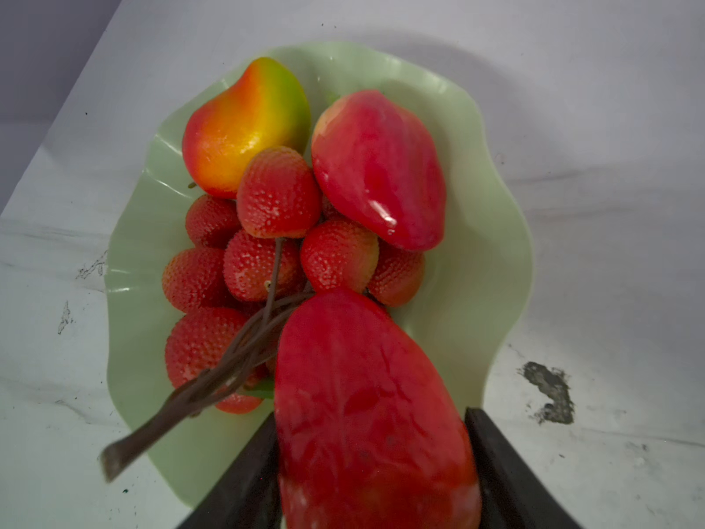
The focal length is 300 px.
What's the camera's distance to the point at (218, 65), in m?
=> 0.274 metres
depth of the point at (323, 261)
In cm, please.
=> 12.9 centimetres
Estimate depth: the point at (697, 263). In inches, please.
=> 5.3 inches
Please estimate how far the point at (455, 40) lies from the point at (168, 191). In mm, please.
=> 212 millimetres
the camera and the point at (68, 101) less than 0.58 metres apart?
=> yes
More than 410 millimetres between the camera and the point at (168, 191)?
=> no
